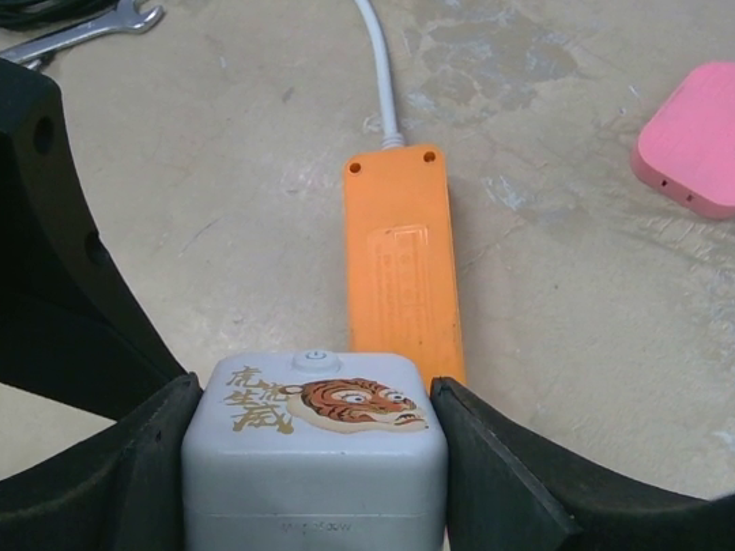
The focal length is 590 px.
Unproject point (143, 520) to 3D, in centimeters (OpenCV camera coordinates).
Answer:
(-3.5, 3.8, 9.0)

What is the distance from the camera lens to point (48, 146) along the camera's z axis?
0.115 metres

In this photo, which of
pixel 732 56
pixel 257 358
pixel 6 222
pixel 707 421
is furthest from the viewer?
pixel 732 56

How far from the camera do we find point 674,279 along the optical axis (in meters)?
0.279

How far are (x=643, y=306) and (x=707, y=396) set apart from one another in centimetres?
4.6

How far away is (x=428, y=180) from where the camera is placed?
0.919ft

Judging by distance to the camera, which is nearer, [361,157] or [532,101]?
[361,157]

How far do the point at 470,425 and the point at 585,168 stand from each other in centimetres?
22.8

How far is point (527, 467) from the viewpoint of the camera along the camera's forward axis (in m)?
0.087

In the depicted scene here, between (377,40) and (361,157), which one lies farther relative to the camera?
(377,40)

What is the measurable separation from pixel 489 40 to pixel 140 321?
264 mm

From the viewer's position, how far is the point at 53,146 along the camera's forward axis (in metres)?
0.117

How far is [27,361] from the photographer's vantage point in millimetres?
154

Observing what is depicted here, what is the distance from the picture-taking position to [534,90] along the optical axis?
12.57 inches

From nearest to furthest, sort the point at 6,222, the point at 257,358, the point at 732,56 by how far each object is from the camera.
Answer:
the point at 6,222 < the point at 257,358 < the point at 732,56

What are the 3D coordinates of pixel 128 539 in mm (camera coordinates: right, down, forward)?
(-35, 38, 83)

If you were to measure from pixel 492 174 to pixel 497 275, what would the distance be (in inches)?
2.13

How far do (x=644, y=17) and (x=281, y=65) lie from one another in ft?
0.658

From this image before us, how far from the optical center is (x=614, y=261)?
0.286 m

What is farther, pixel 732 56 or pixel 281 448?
pixel 732 56

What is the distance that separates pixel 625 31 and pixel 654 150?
80 mm

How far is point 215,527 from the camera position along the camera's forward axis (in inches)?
4.61

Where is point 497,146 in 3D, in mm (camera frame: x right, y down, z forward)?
(67, -67, 314)
